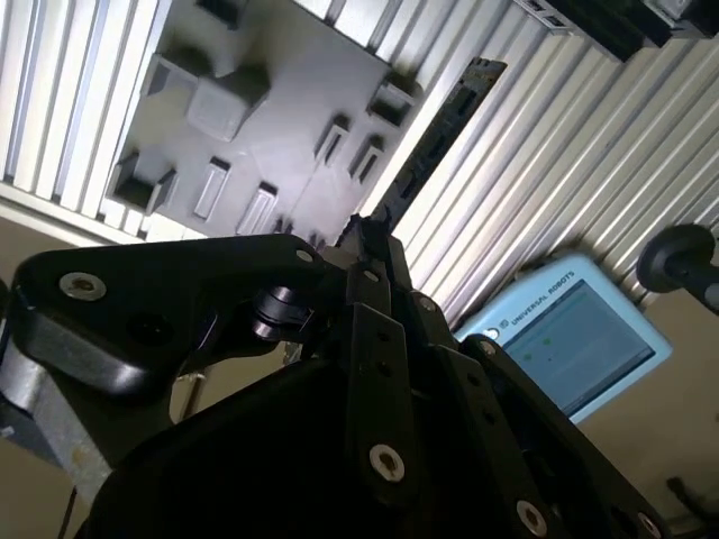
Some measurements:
Estimate the true distance between the plate near [271, 101] and pixel [288, 73]. Roughly is fine. Reply in plain English.

I get 3 cm.

Estimate the true distance between the stick near [444, 125] and pixel [674, 274]. Roughly is fine. Reply in plain English.

I get 44 cm.

Estimate the true distance between pixel [281, 47] and pixel [633, 449]. Roughly is fine. Reply in plain English.

I get 221 cm.

